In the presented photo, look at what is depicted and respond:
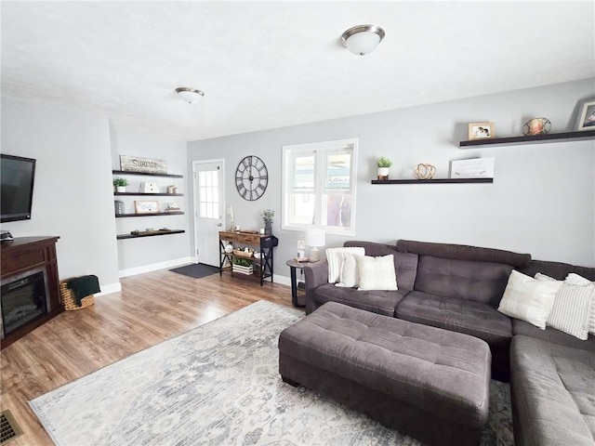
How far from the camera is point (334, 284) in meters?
2.99

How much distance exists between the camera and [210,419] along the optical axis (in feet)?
5.63

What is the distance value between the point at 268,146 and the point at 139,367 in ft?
10.8

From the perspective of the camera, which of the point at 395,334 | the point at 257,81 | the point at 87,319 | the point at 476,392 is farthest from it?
the point at 87,319

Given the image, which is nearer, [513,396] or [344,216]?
[513,396]

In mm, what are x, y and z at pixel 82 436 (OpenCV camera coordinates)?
(-1280, 1269, 1597)

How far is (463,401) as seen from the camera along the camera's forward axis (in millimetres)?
1342

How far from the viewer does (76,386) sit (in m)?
2.00

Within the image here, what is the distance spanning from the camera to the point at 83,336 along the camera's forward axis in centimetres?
269

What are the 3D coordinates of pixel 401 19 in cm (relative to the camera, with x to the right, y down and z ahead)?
(61, -120, 159)

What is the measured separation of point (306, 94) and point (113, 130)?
3.37 m

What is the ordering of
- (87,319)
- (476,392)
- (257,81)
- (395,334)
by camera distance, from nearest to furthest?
1. (476,392)
2. (395,334)
3. (257,81)
4. (87,319)

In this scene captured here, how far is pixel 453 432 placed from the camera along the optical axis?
1396 millimetres

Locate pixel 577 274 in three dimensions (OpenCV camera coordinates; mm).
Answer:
(2323, 428, 2225)

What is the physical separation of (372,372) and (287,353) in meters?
0.62

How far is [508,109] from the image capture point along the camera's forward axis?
2639 mm

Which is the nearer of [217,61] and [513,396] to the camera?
[513,396]

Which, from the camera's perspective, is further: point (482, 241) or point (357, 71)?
point (482, 241)

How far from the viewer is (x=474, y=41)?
1.80 meters

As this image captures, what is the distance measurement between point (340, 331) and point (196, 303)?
2278mm

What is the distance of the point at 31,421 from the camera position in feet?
5.58

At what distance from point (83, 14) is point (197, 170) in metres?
3.82

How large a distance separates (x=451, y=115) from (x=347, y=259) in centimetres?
192
